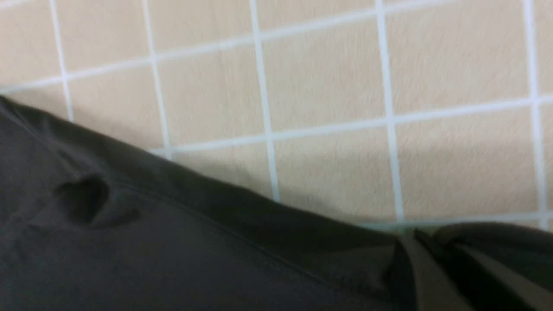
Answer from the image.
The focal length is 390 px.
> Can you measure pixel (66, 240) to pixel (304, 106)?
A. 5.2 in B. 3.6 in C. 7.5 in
A
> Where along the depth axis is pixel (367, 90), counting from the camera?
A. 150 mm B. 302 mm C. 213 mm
A
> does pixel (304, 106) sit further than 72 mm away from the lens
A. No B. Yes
B
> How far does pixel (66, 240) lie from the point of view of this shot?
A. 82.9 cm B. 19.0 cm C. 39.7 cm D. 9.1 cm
B
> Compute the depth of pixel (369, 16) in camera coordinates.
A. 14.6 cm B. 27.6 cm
A
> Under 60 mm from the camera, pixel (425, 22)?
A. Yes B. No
B
